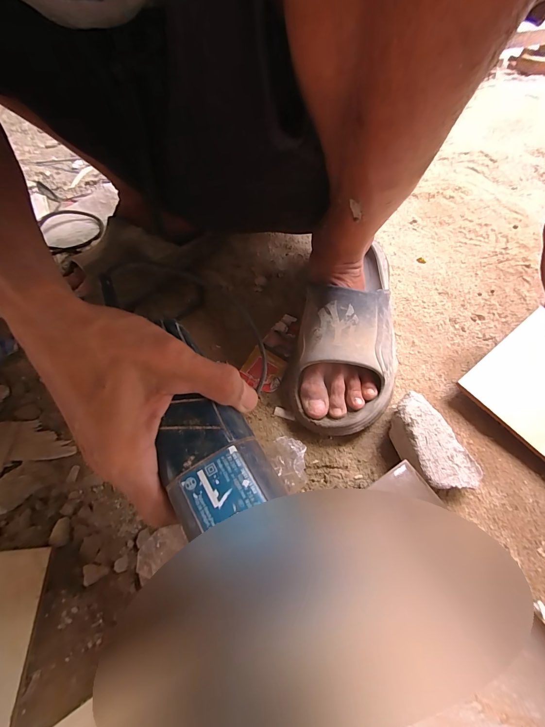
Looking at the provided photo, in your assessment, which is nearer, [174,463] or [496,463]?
[174,463]

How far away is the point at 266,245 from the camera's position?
1.797ft

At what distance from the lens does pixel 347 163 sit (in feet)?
0.70

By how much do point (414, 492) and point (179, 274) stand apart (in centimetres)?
41.2

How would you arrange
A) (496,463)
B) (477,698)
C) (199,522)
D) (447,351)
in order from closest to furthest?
(199,522) → (477,698) → (496,463) → (447,351)

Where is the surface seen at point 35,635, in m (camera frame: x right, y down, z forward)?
(-0.199, 0.229, 0.268)

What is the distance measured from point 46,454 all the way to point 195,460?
0.28m

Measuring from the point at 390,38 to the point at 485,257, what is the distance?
50.8 centimetres

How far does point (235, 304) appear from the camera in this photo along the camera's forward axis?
0.50 metres

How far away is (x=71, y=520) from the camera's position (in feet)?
1.05

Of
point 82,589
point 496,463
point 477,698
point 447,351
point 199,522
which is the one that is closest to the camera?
point 199,522

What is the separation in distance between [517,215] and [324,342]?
0.53m

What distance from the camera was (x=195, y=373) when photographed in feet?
0.59

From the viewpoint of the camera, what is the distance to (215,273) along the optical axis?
1.676 feet

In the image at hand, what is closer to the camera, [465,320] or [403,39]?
[403,39]

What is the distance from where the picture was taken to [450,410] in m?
0.39

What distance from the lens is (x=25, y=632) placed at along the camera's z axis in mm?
262

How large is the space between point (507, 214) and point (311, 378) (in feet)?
1.82

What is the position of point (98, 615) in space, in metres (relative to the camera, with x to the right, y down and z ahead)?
(-0.157, 0.227, 0.287)

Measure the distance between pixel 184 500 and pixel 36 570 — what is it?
223 millimetres

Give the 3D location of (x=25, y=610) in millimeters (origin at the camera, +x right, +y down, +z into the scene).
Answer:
(-207, 207, 268)

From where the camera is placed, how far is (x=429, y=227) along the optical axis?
58.0cm

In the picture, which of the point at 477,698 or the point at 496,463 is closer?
the point at 477,698
